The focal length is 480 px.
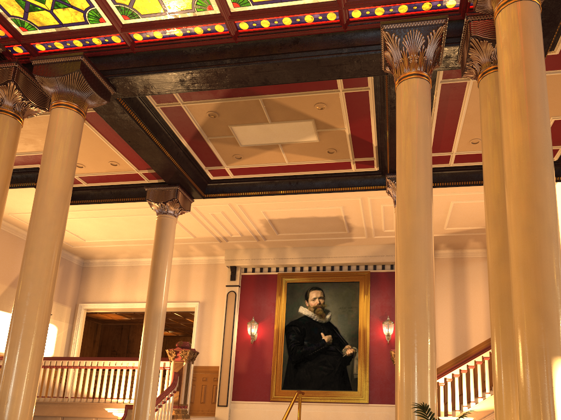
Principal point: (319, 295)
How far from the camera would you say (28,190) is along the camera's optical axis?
9.80m

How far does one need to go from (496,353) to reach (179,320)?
507 inches

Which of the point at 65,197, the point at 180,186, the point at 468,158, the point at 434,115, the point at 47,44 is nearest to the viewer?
the point at 65,197

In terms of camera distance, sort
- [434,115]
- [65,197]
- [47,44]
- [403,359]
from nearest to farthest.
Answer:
[403,359] → [65,197] → [47,44] → [434,115]

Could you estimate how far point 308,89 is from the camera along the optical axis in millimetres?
6331

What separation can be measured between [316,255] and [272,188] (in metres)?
4.11

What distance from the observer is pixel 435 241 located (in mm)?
12185

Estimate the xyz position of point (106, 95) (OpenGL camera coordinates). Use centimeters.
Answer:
(-262, 242, -580)

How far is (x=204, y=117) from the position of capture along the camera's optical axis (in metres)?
6.98

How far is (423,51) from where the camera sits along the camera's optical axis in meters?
4.79

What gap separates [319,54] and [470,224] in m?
6.76

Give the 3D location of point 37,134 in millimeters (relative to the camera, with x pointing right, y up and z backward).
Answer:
(-4479, 2537, -7544)

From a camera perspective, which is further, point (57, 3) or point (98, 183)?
point (98, 183)

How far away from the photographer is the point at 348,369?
12222mm

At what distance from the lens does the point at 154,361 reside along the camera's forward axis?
7.95 metres

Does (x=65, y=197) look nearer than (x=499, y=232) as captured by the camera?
No

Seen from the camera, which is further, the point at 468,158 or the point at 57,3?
the point at 468,158

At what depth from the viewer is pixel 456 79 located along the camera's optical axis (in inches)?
238

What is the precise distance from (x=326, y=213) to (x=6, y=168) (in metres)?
6.35

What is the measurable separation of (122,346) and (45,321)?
466 inches

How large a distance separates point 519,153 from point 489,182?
0.89 meters

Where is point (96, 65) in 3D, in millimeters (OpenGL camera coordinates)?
(-2716, 2772, -5746)

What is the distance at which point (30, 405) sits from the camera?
4755 mm
